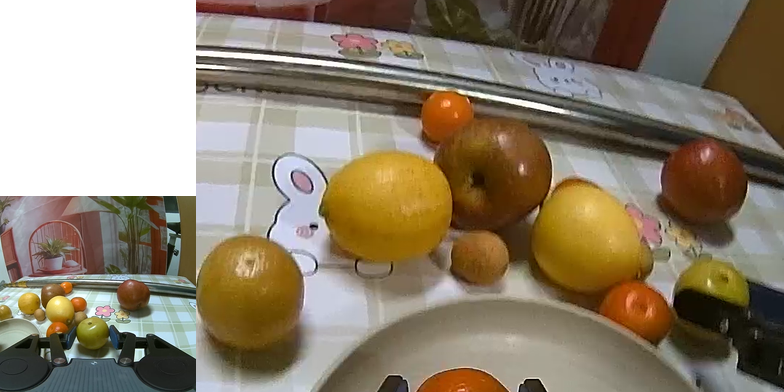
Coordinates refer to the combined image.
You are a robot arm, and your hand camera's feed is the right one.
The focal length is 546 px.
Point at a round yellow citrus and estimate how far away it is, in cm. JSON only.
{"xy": [248, 291], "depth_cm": 19.3}
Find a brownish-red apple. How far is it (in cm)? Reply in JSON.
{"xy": [494, 172], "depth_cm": 27.7}
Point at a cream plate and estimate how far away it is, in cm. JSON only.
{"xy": [541, 344], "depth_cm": 24.7}
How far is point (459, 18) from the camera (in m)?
0.70
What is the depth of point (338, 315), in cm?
24.4
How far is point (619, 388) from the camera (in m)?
0.25
